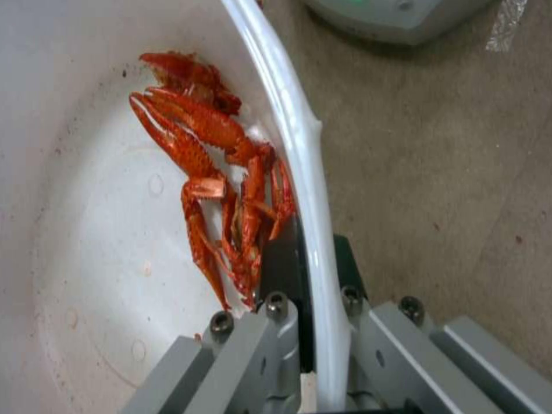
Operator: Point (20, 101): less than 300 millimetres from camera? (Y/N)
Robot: Y.
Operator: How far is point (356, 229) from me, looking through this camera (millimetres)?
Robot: The camera is 714 millimetres from point (356, 229).
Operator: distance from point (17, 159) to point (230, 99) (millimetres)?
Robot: 140 millimetres or so.
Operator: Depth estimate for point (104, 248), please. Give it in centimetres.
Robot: About 19.6 centimetres from the camera.
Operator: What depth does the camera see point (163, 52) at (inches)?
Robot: Estimated at 6.9 inches.
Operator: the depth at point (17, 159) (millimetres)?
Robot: It's 179 millimetres away.
